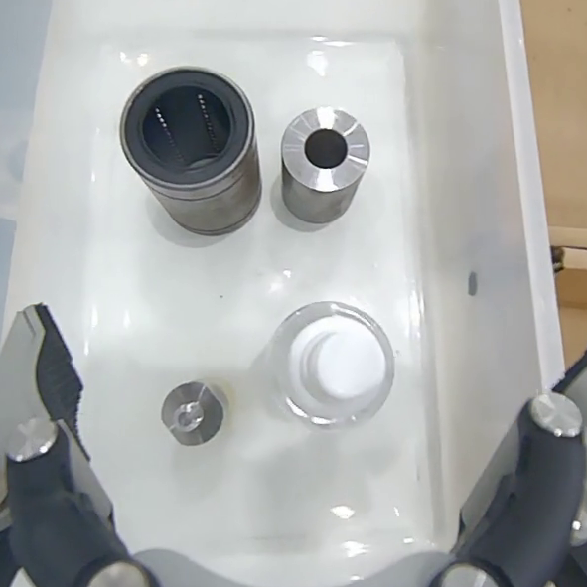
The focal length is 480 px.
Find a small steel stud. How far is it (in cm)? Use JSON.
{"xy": [191, 408], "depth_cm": 18.6}
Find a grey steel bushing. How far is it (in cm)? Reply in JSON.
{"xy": [326, 161], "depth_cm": 21.4}
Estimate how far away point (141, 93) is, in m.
0.18
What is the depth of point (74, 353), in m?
0.23
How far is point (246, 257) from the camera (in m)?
0.25
